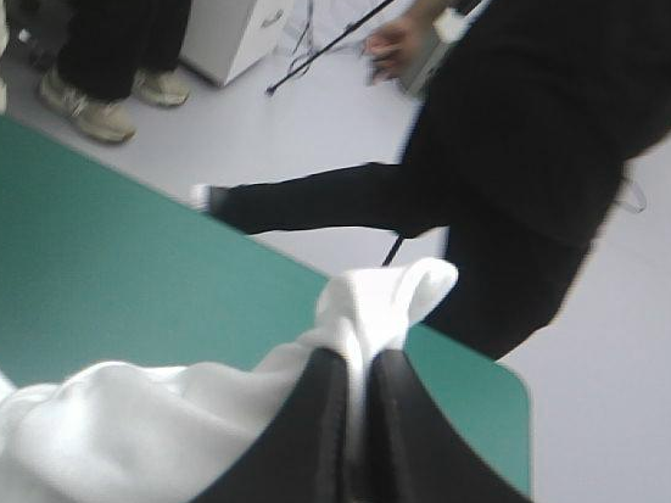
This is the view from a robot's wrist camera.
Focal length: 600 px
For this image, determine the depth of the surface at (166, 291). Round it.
65 centimetres
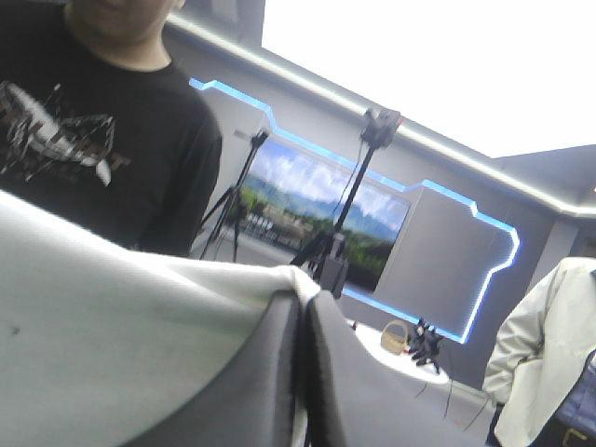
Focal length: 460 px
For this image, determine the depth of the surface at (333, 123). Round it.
333 centimetres
